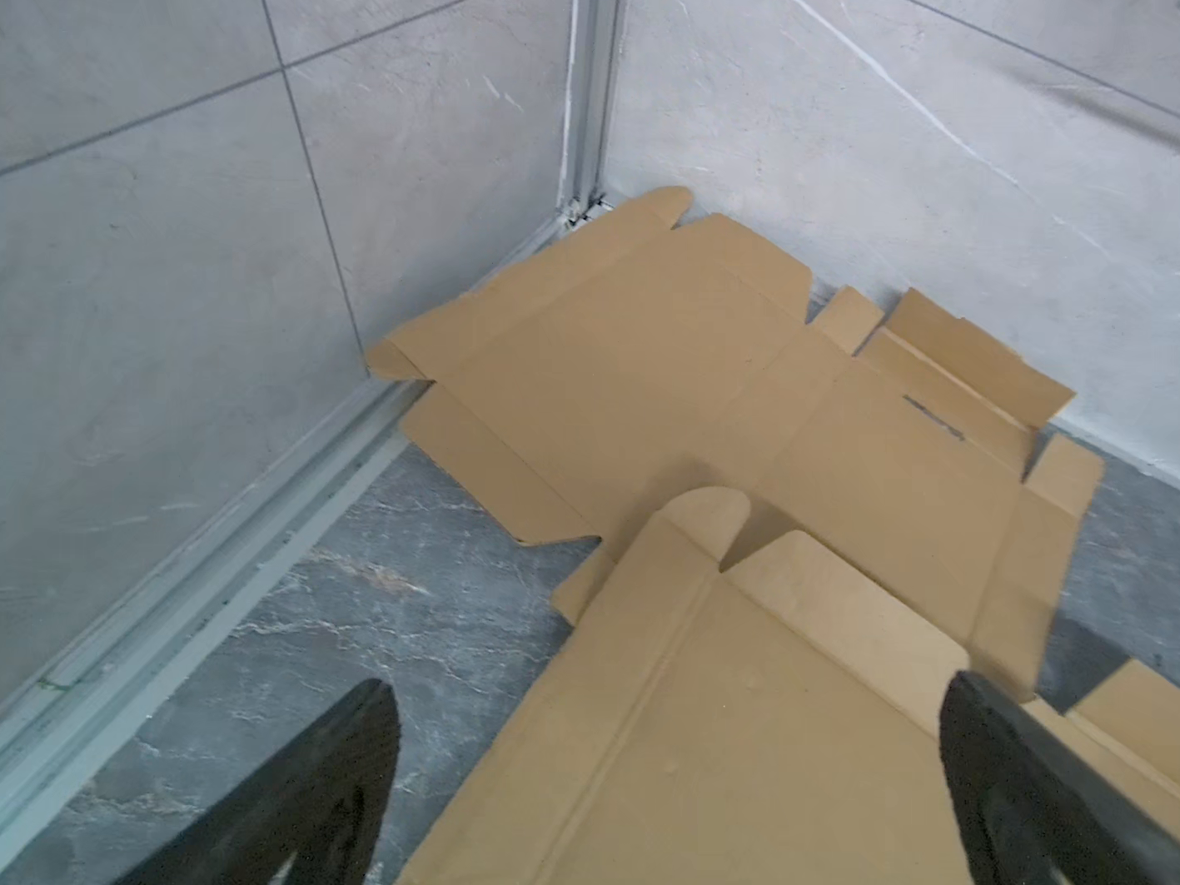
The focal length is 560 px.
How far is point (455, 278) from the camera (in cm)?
47.0
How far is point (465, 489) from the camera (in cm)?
34.3
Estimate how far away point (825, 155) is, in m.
0.477
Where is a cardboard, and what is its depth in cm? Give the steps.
Pixel: (630, 371)
Endpoints: (425, 315), (1058, 595)
Size in the image = sqrt((1058 - 425)**2 + (595 - 315)**2) = 692 px
Actual size ~ 48.8 cm
Distance = focal length * actual size / size in the image = 560 * 48.8 / 692 = 39.5 cm
